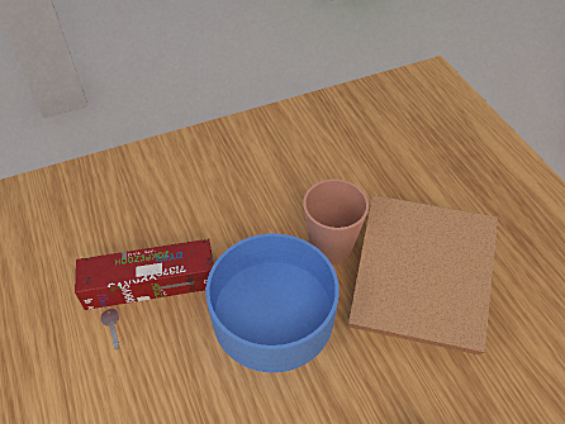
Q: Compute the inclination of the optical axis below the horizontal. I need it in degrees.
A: 52°
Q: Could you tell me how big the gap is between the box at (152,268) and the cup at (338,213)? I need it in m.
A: 0.119 meters
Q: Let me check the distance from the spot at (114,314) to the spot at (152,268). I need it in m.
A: 0.072 meters
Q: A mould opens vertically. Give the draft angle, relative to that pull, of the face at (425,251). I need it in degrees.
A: 73°
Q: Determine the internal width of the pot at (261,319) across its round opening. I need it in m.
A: 0.138 meters
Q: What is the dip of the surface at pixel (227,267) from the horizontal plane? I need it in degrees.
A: 89°
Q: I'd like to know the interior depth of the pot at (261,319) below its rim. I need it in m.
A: 0.054 meters
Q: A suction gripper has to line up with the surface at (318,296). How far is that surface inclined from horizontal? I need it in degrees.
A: 1°
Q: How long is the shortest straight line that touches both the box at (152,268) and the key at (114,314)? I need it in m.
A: 0.005 meters
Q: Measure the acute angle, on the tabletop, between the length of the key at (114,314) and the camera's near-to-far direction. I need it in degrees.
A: 30°
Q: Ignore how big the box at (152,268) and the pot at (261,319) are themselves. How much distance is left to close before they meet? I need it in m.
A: 0.005 meters
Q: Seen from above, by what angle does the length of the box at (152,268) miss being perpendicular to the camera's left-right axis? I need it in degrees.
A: 79°
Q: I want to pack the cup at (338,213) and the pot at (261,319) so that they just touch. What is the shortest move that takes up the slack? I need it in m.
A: 0.013 meters
